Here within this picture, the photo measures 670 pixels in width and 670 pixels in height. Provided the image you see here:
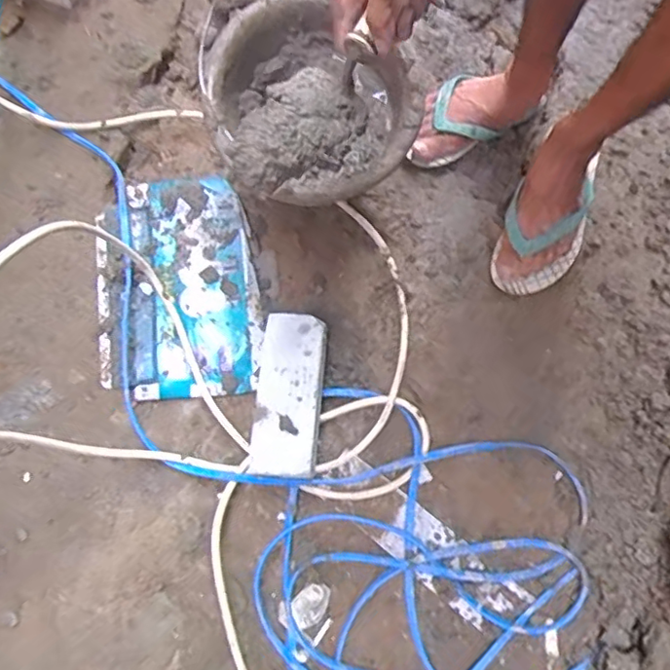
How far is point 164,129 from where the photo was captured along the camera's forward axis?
0.871 m

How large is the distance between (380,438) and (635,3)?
0.751m

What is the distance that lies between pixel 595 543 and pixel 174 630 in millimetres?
527

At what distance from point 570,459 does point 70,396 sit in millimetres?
646

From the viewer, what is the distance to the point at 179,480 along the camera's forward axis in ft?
2.469

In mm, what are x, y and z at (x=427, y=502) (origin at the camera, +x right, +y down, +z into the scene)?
(118, 215, 754)

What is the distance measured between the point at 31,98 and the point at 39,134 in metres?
0.048

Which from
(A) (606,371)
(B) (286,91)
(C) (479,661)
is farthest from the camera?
(A) (606,371)

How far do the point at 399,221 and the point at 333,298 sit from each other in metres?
0.146

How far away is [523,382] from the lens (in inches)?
30.57

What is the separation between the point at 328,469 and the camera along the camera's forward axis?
0.755 meters

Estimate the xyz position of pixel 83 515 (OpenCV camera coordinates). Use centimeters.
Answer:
(-31.7, 22.8, 74.3)

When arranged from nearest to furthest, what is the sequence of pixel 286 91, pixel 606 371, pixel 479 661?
pixel 286 91
pixel 479 661
pixel 606 371

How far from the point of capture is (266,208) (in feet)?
2.758

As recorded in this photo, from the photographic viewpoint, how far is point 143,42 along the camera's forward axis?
866 millimetres

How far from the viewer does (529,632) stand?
0.708 metres

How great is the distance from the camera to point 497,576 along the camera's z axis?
0.721m

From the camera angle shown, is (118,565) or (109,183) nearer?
(118,565)

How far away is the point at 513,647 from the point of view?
70.9 cm

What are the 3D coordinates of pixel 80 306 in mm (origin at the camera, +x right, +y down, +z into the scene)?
(-345, -39, 799)

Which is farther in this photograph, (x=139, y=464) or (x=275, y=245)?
(x=275, y=245)

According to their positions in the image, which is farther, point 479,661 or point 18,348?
point 18,348

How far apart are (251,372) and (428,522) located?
0.301 m
